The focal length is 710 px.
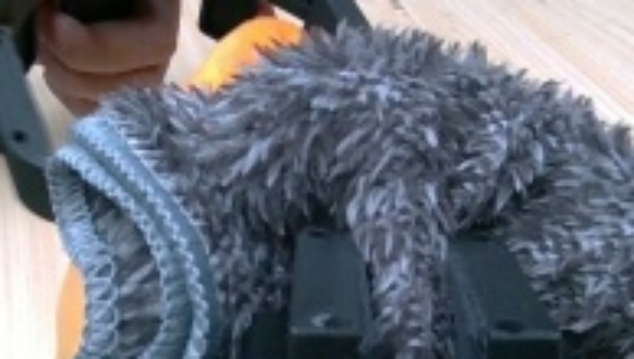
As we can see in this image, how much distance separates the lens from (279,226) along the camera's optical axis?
95 mm

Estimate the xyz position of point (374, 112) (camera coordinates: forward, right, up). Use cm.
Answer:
(10.0, 0.8, 0.9)

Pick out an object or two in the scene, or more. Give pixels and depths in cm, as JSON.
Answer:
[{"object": "cloth", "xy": [544, 187], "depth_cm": 9.9}]

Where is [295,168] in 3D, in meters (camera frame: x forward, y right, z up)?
(0.096, -0.003, 0.001)

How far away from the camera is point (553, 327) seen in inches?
2.80

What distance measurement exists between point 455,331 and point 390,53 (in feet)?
0.181

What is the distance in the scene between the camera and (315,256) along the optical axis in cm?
8.7

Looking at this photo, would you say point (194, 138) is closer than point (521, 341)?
No

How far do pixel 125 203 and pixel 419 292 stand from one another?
4.1 cm

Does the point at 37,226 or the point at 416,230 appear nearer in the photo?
the point at 416,230

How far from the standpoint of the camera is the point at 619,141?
0.106 metres

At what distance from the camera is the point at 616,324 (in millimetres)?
89

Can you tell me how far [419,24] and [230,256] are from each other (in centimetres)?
34.9

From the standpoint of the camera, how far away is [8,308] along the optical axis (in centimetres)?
26.6

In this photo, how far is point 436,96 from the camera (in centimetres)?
10.9

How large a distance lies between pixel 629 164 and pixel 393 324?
0.145 feet

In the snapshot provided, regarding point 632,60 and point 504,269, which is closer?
point 504,269

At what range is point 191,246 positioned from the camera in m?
0.091
